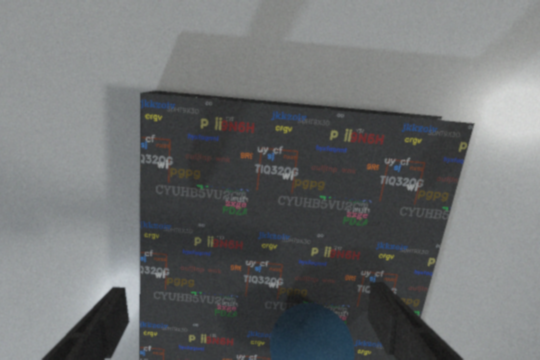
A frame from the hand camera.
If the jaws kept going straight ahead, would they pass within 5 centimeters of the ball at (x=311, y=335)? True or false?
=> True.
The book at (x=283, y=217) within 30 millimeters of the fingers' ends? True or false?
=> False.
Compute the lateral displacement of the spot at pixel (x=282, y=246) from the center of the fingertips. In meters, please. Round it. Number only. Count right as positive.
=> 0.02
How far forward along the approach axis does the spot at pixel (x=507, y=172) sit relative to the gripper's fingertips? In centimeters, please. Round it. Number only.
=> 7
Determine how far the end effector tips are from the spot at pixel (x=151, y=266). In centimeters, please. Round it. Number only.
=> 7
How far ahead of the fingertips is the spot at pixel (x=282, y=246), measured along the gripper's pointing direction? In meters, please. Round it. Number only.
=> 0.05
